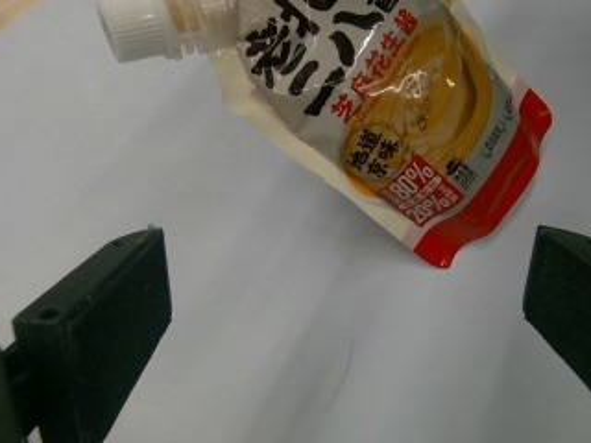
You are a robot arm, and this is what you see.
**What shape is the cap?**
A short cylinder with ridged sides

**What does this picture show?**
A pouch with a white screw cap and Chinese writing lies on a pale surface, with two dark gripper fingers at the sides of the view.

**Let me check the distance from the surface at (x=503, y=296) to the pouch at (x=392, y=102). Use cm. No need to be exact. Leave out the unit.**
10

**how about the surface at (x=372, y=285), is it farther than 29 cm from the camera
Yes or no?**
no

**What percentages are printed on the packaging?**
It is marked with 80% and 20%.

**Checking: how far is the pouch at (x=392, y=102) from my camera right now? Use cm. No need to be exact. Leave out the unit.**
14

